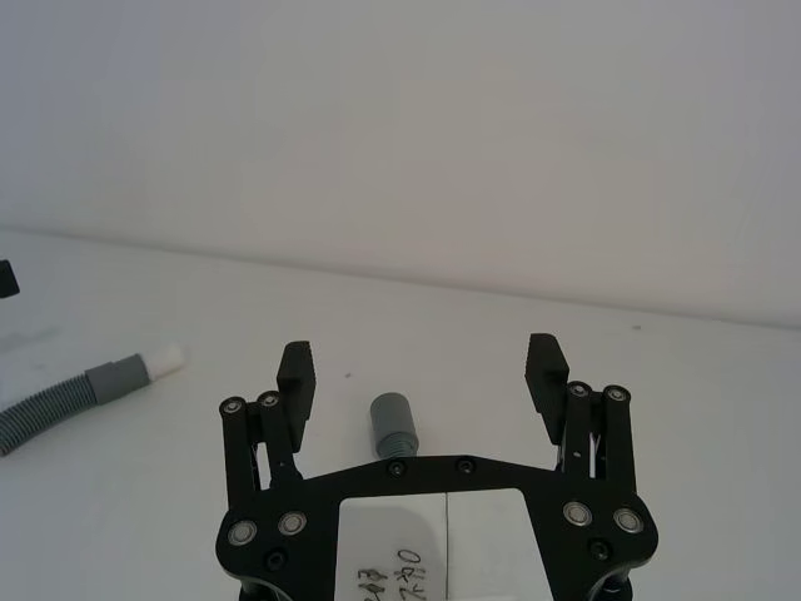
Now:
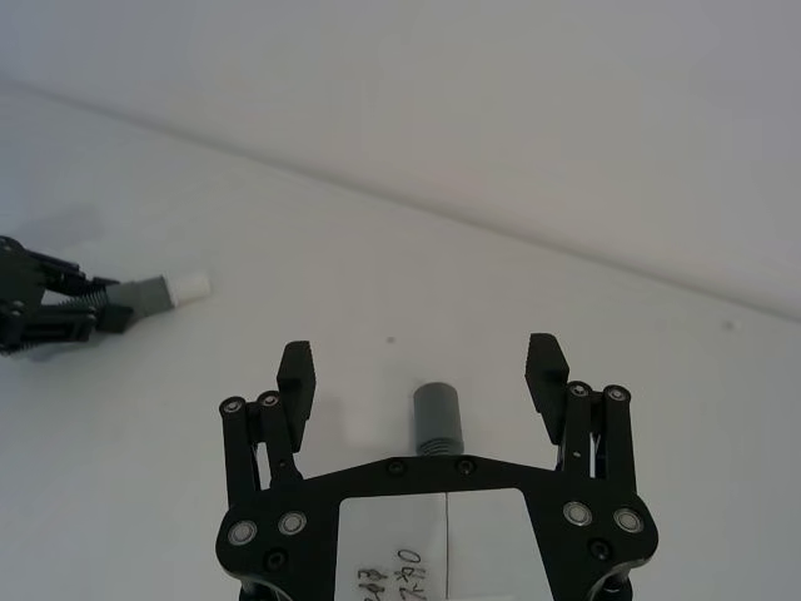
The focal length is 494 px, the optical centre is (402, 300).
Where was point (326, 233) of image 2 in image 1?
[285, 306]
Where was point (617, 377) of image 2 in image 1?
hidden
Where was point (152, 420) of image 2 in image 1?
[134, 480]
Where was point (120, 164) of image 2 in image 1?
[90, 272]
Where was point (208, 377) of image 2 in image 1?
[185, 437]
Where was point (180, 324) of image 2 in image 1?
[156, 396]
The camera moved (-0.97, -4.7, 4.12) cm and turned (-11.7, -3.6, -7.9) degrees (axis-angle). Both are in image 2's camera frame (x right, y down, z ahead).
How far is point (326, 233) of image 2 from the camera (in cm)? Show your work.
In image 1: (285, 306)
Lens distortion: small
Corrected for the turn = (285, 306) rotated by (11.7, 3.6, 7.9) degrees = (322, 190)
Parallax in y = 190 - 233 = -43 px
Pixels from centre = 190 - 300 = -110 px
Depth = (focal length * move down - pixels from centre * move ahead) / parallax = (494 * (-4.7) - (-110) * 4.12) / (-43) = (-2321.8 - (-453.2)) / (-43) = -1868.6 / (-43) = 43.5 cm
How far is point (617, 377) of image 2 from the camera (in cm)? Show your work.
In image 1: hidden, so can't triangulate
Depth: about 35.2 cm
